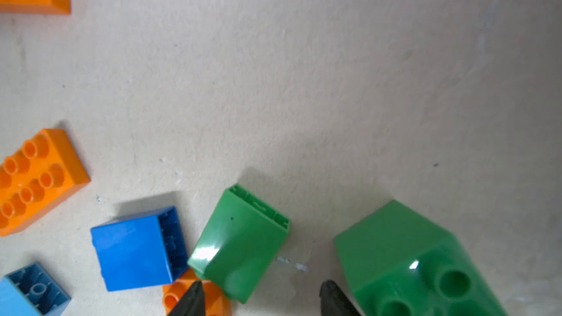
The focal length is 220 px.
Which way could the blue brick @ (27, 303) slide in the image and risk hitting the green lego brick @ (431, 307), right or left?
right
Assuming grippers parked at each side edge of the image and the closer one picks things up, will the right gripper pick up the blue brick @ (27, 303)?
no
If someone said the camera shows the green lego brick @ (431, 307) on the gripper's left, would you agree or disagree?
disagree
